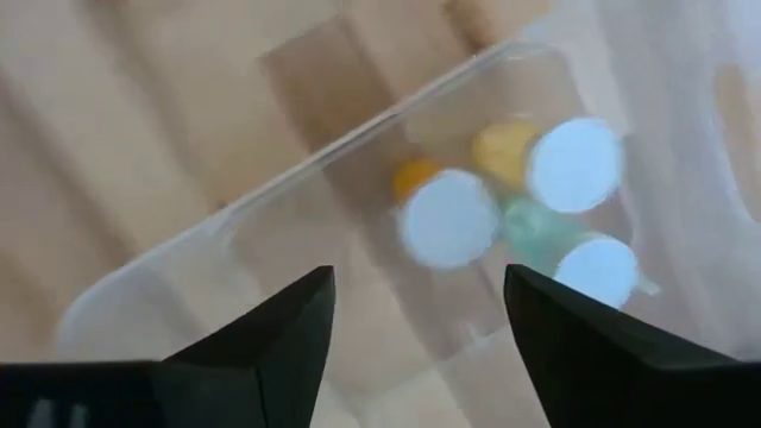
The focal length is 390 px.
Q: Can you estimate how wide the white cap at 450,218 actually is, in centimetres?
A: about 2.8 centimetres
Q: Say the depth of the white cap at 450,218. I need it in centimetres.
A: about 10.8 centimetres
